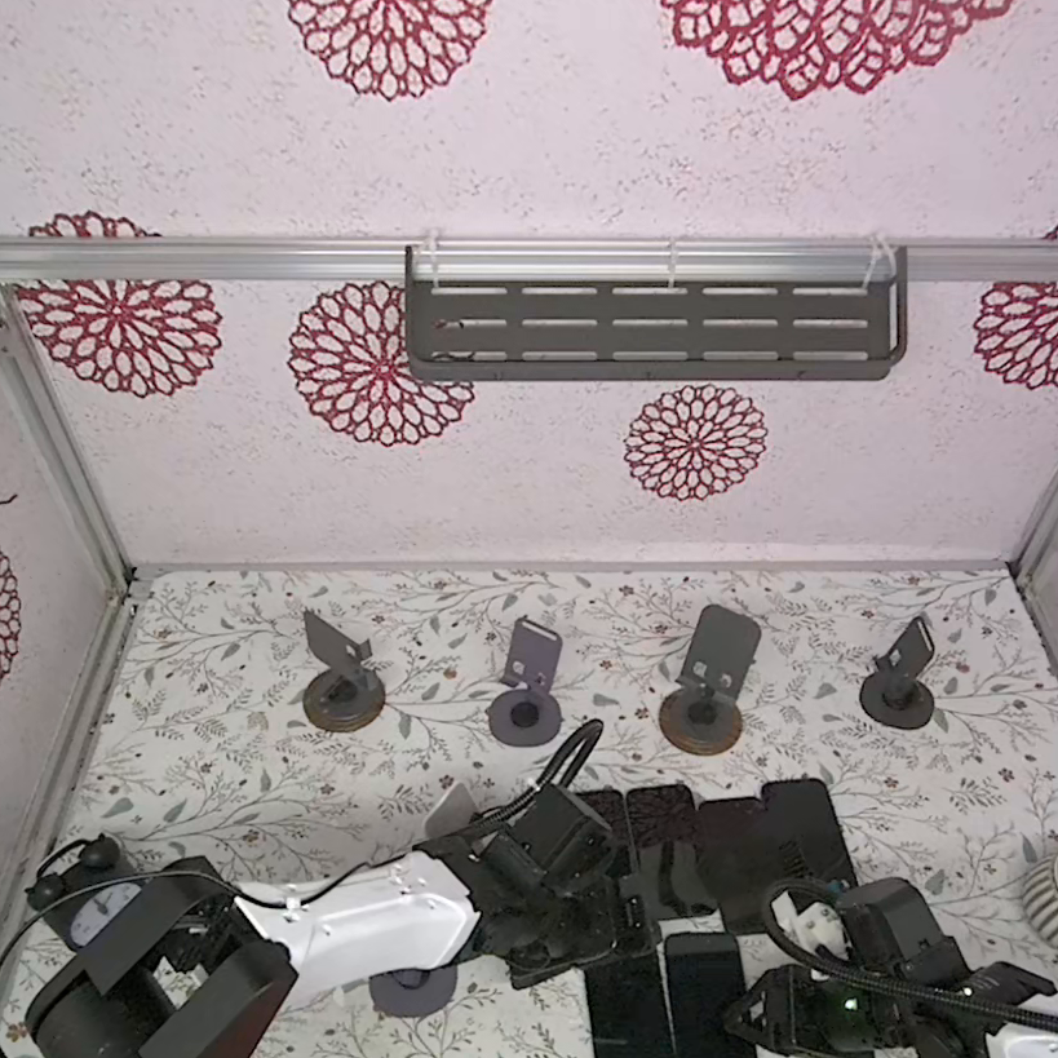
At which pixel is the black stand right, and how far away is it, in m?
(894, 695), 1.072 m
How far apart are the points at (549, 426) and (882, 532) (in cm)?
46.8
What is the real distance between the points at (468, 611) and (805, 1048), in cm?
65.0
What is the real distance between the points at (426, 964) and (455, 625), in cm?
61.0
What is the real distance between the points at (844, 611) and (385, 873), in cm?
79.3
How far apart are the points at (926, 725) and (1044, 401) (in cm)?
39.9
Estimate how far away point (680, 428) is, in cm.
113.5
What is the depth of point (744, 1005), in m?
0.829
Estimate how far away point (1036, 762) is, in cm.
105.6
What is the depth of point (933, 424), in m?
1.129
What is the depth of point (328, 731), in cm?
107.7
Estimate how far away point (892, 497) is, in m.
1.219
